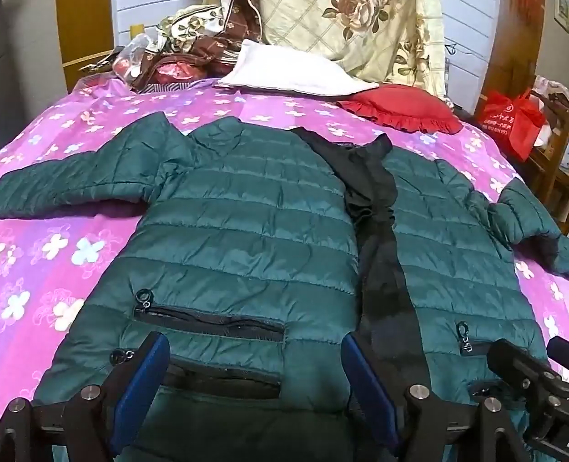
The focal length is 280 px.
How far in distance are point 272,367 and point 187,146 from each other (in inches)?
10.88

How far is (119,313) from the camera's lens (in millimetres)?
175

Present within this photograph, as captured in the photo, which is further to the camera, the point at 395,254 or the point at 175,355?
the point at 395,254

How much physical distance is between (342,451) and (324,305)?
105mm

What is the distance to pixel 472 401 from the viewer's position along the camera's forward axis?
5.84 inches

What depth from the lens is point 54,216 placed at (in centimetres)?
28.2

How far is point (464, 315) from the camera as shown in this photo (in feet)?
0.68

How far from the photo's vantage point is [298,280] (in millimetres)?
216

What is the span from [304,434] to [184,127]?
1.729 feet

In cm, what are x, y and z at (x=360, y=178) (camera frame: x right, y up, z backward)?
(9.8, 6.8, -34.7)

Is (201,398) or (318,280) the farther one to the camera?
(318,280)

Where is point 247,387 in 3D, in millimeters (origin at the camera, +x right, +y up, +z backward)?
(-21, -92, -145)

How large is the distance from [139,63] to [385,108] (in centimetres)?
82.5

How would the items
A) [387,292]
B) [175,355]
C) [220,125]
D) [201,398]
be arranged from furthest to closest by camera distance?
[220,125] > [387,292] > [175,355] > [201,398]

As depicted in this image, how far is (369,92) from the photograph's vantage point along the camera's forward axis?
658mm

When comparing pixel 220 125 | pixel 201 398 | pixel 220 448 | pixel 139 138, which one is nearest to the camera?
pixel 220 448

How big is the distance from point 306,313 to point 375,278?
0.07 meters

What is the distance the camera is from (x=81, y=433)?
4.2 centimetres

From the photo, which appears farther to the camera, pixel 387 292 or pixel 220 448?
pixel 387 292

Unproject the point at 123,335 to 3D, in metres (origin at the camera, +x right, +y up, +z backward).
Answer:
(-0.113, -0.072, -0.163)

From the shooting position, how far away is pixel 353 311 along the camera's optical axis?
199 mm

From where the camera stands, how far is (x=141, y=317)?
0.18 m

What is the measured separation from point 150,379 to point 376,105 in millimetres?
734
